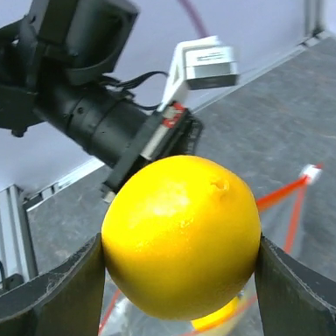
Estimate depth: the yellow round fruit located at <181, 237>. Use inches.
5 inches from the camera.
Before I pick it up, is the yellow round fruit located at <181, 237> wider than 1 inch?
Yes.
